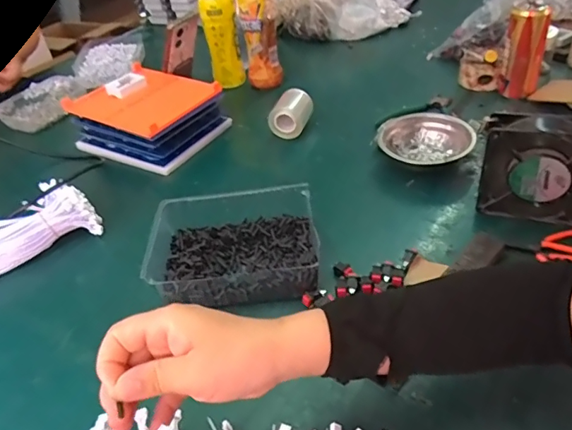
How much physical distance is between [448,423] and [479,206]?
27.8 cm

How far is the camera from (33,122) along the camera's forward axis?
90.2cm

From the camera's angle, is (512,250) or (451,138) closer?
(512,250)

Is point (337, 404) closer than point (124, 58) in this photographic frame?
Yes

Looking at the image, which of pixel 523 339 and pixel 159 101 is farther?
pixel 159 101

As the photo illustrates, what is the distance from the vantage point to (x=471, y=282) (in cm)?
35.7

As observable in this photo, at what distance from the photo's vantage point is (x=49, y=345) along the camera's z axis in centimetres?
49.2

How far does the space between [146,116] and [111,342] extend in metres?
0.482

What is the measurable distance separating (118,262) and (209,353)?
328 mm

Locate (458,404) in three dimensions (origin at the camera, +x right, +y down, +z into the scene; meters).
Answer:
(0.144, 0.158, 0.397)

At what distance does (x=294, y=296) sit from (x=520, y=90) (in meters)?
0.573

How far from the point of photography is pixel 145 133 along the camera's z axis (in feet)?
2.271

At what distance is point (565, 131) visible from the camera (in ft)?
1.644

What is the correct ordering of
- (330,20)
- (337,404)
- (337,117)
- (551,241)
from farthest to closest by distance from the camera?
(330,20) > (337,117) > (551,241) > (337,404)

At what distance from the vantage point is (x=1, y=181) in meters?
0.911

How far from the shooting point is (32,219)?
59.5 centimetres

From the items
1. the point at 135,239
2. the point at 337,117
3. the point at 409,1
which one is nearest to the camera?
the point at 135,239

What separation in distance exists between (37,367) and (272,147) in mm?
464

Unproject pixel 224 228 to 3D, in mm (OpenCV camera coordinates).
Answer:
(-74, 16, 581)

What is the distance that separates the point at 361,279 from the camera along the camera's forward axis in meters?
0.504

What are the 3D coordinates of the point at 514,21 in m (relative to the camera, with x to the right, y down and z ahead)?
(0.354, -0.300, 0.730)

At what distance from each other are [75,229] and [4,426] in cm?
26.2

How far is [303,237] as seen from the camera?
552 millimetres
